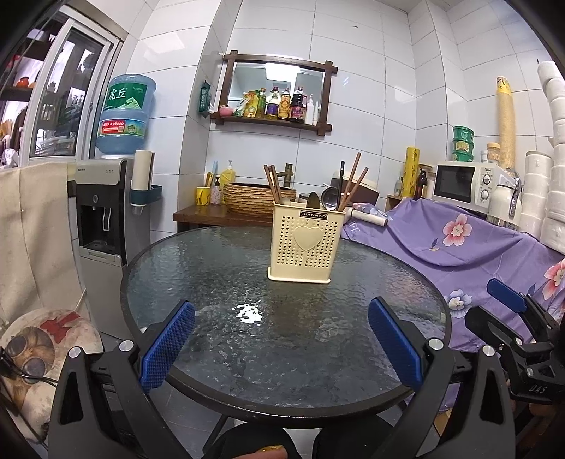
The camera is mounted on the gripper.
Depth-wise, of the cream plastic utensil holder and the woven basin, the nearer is the cream plastic utensil holder.
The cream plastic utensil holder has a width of 133 millimetres.
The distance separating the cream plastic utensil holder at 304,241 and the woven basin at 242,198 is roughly 632 millimetres.
